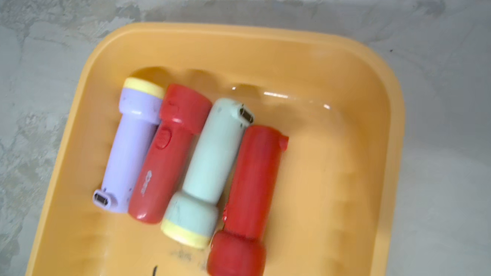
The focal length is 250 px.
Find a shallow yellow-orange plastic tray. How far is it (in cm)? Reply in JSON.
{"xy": [315, 86], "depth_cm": 21.5}
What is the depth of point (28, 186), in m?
0.319
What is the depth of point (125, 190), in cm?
24.2
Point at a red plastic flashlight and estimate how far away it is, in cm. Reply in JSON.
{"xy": [236, 261], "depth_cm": 19.3}
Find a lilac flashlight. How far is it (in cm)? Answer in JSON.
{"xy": [141, 95], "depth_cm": 23.8}
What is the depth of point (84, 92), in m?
0.225
